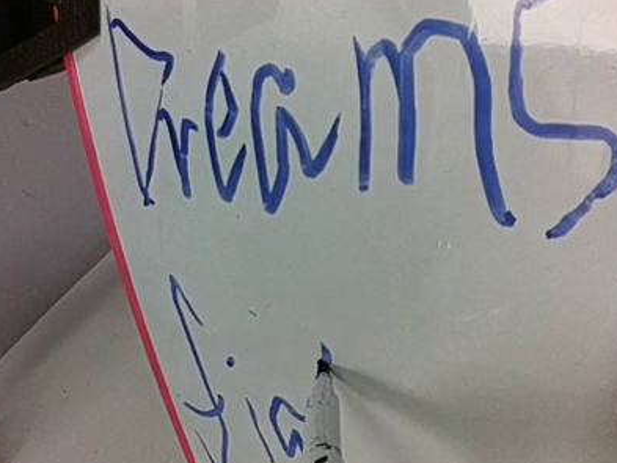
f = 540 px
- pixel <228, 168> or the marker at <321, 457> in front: the marker at <321, 457>
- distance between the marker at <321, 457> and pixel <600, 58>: 97 mm
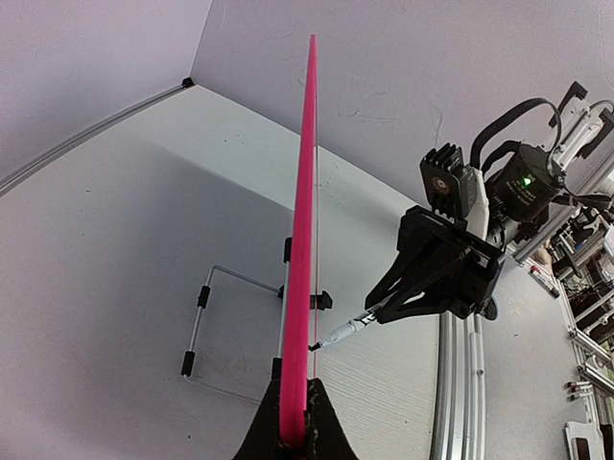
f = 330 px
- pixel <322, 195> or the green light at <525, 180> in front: the green light at <525, 180>
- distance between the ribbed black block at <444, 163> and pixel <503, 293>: 629 mm
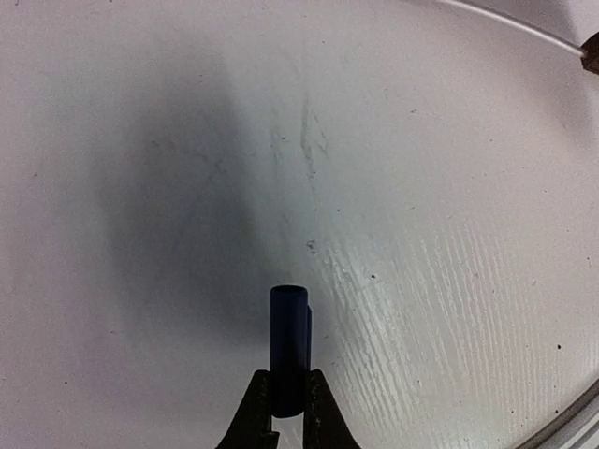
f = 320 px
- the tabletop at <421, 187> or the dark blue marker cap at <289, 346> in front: the dark blue marker cap
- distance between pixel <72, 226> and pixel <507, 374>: 201 mm
